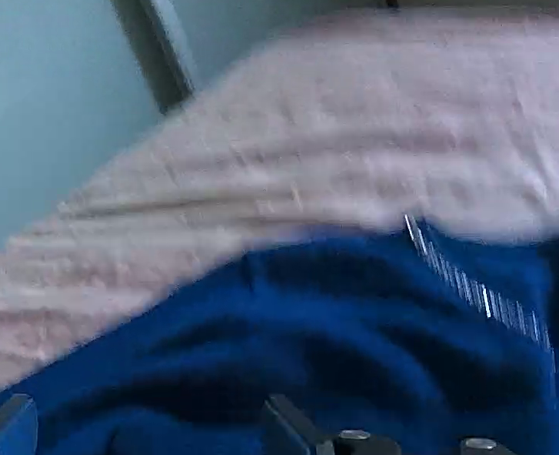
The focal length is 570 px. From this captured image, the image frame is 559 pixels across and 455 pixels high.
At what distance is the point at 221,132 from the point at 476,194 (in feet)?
0.745

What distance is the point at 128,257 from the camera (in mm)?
339

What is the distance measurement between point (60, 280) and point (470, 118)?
0.292m

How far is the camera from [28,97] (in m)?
0.744

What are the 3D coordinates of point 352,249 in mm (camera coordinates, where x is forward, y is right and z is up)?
(272, 35, -10)

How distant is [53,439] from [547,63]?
0.439m

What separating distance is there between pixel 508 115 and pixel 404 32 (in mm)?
224

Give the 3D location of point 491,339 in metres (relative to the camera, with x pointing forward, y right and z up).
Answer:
(0.203, 0.081, -0.039)

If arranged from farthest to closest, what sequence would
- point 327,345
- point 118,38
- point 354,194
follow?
1. point 118,38
2. point 354,194
3. point 327,345

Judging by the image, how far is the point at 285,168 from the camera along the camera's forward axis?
1.241 ft

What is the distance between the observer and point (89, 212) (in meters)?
0.404

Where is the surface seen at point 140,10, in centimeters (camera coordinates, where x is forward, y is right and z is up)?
(87.7, -21.4, 36.0)

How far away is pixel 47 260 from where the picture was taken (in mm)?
360

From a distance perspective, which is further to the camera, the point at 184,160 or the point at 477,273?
the point at 184,160

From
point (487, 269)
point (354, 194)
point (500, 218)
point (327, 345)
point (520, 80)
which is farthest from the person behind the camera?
point (520, 80)

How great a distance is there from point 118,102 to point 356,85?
0.514m

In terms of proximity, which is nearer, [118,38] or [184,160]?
[184,160]

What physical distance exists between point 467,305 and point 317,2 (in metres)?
1.137

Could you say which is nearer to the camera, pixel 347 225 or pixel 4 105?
pixel 347 225

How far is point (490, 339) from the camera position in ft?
0.665

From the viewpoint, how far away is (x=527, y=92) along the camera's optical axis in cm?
38.9

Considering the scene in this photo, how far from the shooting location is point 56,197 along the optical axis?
804 millimetres

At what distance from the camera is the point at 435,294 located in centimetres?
23.4
